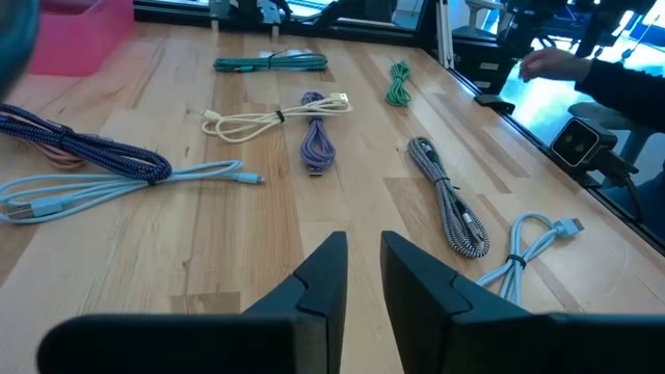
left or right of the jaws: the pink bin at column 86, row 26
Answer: Hmm, left.
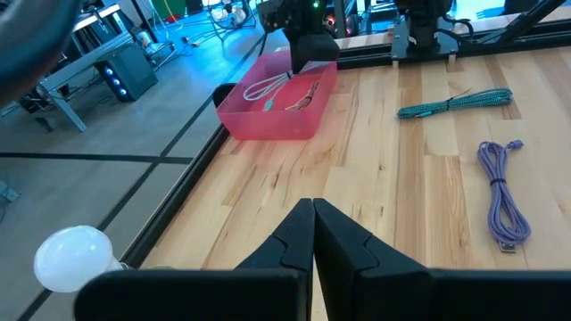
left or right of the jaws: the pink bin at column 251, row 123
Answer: Hmm, left.
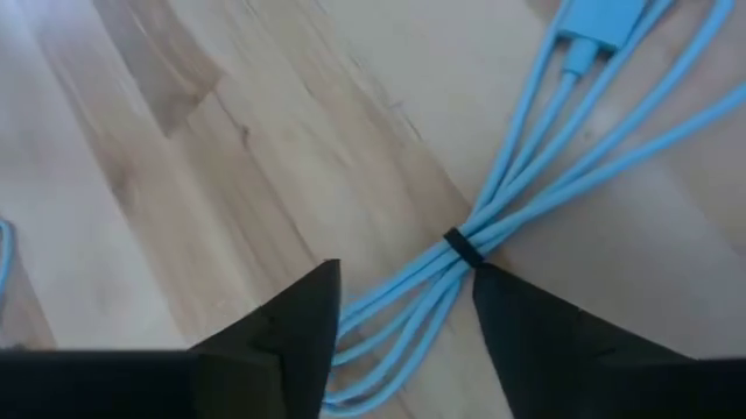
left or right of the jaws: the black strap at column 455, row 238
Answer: Hmm, right.
